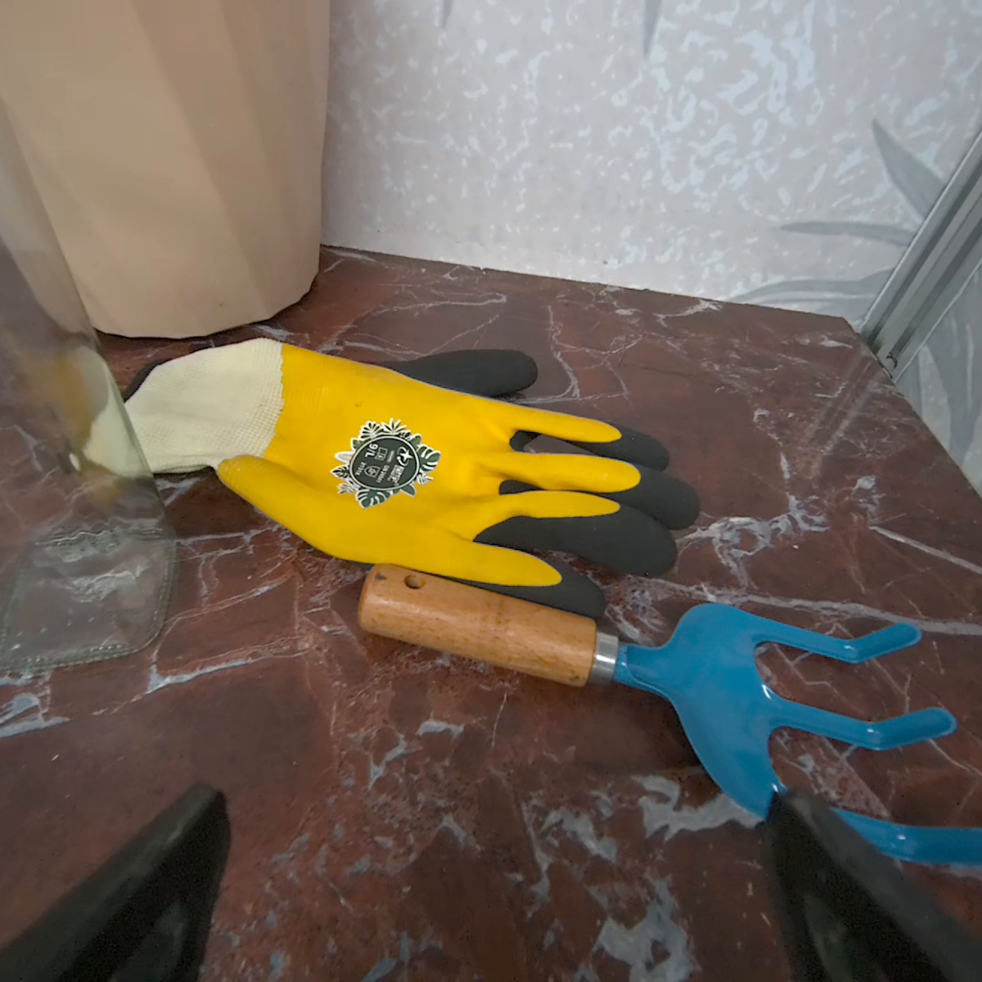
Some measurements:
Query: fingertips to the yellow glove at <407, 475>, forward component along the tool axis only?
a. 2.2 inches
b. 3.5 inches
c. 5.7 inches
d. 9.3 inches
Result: c
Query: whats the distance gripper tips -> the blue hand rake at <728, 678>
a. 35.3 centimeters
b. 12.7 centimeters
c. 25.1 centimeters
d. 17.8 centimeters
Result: b
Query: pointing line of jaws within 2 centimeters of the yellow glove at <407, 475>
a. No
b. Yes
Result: a
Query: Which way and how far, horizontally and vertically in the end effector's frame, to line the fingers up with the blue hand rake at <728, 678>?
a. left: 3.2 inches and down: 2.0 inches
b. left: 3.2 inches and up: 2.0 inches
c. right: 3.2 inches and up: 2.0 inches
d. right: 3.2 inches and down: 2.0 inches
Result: d
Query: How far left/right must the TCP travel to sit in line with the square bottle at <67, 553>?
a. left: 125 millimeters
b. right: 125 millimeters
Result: a
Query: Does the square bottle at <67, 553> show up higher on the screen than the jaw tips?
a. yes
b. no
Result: a
